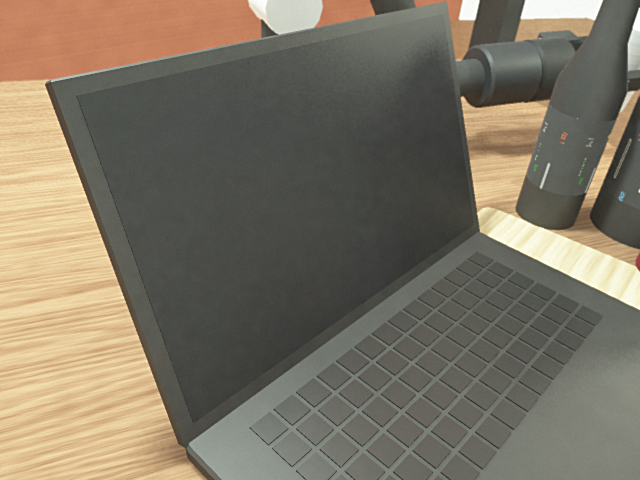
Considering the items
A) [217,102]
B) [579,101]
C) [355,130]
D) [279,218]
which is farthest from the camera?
[579,101]

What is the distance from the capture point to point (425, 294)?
437mm

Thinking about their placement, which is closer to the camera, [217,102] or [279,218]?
[217,102]

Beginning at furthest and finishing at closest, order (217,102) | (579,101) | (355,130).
(579,101)
(355,130)
(217,102)

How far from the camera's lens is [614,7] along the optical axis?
1.486ft

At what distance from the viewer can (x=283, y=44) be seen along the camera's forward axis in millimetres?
341

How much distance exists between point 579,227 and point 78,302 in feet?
1.540

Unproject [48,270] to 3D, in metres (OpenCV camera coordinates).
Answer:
(-0.217, 0.024, 0.446)

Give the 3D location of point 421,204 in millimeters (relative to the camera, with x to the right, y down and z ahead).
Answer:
(82, -29, 452)

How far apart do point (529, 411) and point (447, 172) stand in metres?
0.208

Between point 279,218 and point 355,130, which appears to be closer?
point 279,218

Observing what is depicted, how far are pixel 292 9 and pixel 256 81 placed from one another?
0.189 meters

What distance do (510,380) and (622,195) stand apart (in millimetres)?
263

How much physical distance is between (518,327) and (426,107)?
0.185 m

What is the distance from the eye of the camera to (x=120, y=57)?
3050mm

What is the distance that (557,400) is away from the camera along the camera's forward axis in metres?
0.360

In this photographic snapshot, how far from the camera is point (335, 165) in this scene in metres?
0.380

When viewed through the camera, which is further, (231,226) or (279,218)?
(279,218)

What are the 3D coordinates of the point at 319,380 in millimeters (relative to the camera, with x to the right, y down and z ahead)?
(0, 90, 359)

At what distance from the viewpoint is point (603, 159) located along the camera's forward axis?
70.3cm

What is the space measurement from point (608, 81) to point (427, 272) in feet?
0.734

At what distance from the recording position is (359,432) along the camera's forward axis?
1.075 ft

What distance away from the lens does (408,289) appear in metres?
0.442
